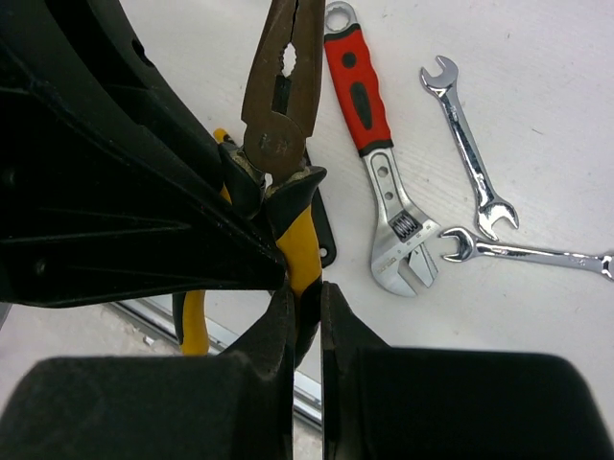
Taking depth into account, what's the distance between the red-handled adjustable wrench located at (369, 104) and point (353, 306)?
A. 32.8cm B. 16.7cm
B
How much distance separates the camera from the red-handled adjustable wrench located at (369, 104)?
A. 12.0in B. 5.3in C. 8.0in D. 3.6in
A
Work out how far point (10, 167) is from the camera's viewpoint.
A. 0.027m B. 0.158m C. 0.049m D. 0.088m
D
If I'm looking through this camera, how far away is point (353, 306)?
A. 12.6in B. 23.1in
A
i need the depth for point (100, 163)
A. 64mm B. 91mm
B
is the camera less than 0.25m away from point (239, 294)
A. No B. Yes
A
